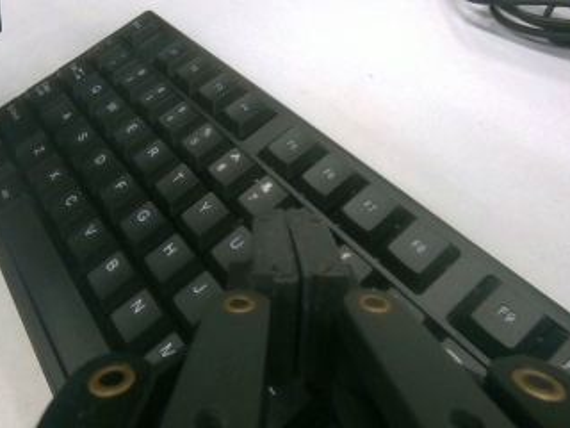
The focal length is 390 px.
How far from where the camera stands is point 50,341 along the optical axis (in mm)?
123

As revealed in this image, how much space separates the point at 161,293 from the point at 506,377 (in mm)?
98

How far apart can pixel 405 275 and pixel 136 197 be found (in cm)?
9.9

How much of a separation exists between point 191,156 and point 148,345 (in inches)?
2.84

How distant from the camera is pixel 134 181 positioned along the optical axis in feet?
0.486

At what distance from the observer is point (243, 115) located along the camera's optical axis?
0.509ft

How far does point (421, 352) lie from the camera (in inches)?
2.29

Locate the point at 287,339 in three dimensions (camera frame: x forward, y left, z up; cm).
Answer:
(7.8, 0.0, -2.5)

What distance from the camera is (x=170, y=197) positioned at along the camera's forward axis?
0.140 metres

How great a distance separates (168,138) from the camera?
0.159m

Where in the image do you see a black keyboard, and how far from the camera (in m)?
[123,179], 0.148 m

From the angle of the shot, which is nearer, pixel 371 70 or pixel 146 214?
pixel 146 214

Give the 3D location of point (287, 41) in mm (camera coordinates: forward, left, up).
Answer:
(213, -1, 94)

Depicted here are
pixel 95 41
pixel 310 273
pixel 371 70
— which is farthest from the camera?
pixel 95 41

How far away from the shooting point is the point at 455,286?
11.6 centimetres

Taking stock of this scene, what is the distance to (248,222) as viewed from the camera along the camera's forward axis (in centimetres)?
13.4

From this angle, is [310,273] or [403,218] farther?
[403,218]

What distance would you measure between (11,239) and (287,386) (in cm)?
12.2
